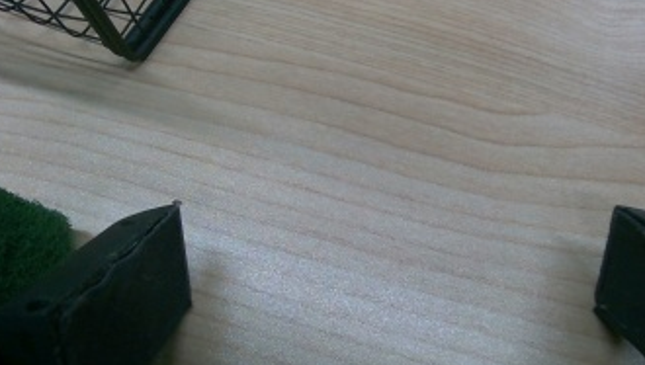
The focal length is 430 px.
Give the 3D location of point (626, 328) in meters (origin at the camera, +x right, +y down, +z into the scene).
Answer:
(0.058, 0.028, 0.076)

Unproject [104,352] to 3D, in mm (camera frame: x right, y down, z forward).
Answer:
(-31, 24, 63)

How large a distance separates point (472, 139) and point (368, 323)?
0.181 ft

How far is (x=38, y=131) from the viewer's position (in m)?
0.123

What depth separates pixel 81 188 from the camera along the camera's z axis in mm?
113

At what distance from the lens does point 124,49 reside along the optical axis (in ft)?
0.407

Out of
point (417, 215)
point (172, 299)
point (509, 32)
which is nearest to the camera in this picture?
point (172, 299)

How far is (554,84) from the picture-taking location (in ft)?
0.383

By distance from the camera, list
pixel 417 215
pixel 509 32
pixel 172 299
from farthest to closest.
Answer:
pixel 509 32, pixel 417 215, pixel 172 299

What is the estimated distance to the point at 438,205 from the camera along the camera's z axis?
10.3cm

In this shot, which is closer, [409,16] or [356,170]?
[356,170]

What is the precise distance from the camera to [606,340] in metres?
0.086

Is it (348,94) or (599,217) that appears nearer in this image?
(599,217)

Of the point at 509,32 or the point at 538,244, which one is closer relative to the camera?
the point at 538,244

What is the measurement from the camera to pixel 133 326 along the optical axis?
0.069 metres

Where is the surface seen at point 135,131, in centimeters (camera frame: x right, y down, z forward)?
(-5.1, -1.4, 12.0)

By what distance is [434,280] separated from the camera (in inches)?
3.75

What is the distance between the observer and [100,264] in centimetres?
6.4

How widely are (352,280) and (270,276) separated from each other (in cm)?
1.9

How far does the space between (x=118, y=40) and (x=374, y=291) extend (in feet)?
0.315
